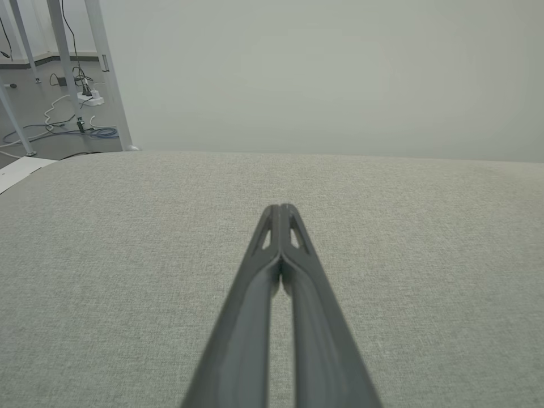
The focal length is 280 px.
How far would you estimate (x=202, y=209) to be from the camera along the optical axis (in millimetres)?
308

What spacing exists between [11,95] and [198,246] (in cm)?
230.7

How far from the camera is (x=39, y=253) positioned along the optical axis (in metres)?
0.253

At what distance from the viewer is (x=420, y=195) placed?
353 millimetres

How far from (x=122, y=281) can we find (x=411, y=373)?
229 mm

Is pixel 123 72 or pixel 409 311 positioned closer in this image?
pixel 409 311

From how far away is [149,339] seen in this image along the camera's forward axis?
19.6 centimetres

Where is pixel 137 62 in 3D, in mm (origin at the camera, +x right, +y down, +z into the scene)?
(-286, -304, 570)

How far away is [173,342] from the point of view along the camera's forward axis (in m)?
0.195

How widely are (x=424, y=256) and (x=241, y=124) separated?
20.06 inches

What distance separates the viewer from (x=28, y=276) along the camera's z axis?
9.12 inches

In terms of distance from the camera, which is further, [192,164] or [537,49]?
[537,49]

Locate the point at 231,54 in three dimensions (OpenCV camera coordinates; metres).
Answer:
(-0.084, -0.313, 0.561)

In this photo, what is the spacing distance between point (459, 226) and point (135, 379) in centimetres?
33.4

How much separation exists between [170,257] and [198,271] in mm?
32

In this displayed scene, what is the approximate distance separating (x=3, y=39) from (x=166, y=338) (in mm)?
3052

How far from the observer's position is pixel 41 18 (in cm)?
201.6

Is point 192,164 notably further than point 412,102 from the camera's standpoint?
No

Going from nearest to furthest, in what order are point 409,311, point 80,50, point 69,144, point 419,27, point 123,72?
1. point 409,311
2. point 419,27
3. point 123,72
4. point 69,144
5. point 80,50

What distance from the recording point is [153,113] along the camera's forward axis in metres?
0.642

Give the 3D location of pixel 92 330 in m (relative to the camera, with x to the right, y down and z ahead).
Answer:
(-0.130, 0.091, 0.198)

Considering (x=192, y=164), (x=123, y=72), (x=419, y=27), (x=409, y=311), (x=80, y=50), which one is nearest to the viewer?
(x=409, y=311)

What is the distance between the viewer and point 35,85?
1.886m
